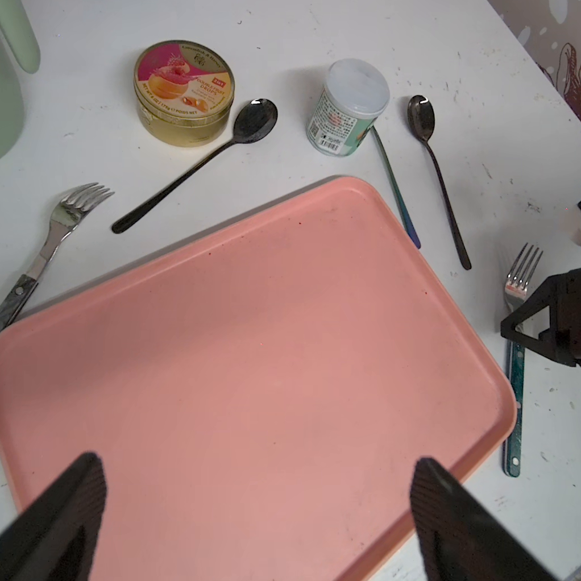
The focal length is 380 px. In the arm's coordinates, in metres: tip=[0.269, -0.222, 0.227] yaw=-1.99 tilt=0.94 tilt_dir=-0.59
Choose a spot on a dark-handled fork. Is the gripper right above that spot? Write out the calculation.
Dark-handled fork: at (17, 287)
Going straight down, the gripper lands at: (197, 460)
Error right in the picture ≈ -0.145 m
Error up in the picture ≈ 0.111 m
Picture right, in the arm's axes = (cos(yaw), sin(yaw)) = (cos(-1.99), sin(-1.99)) = (-0.407, -0.913)
Picture up, in the arm's axes = (-sin(yaw), cos(yaw)) = (0.913, -0.407)
Move = error right · picture right + error up · picture up = -0.145 · (-0.407, -0.913) + 0.111 · (0.913, -0.407) = (0.160, 0.087) m
Goal = tip + move = (0.269, -0.222) + (0.160, 0.087) = (0.429, -0.135) m
Length of the move = √(0.160² + 0.087²) = 0.182 m
Lined up (within 0.02 m)? 0.182 ≥ 0.02, so no
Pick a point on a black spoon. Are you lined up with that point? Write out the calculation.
Black spoon: at (434, 170)
Going straight down, the gripper lands at: (197, 460)
Error right in the picture ≈ 0.260 m
Error up in the picture ≈ 0.286 m
Picture right, in the arm's axes = (cos(yaw), sin(yaw)) = (cos(-1.99), sin(-1.99)) = (-0.407, -0.913)
Picture up, in the arm's axes = (-sin(yaw), cos(yaw)) = (0.913, -0.407)
Move = error right · picture right + error up · picture up = 0.260 · (-0.407, -0.913) + 0.286 · (0.913, -0.407) = (0.155, -0.354) m
Goal = tip + move = (0.269, -0.222) + (0.155, -0.354) = (0.424, -0.576) m
Length of the move = √(0.155² + (-0.354)²) = 0.386 m
Lined up (within 0.02 m)? 0.386 ≥ 0.02, so no
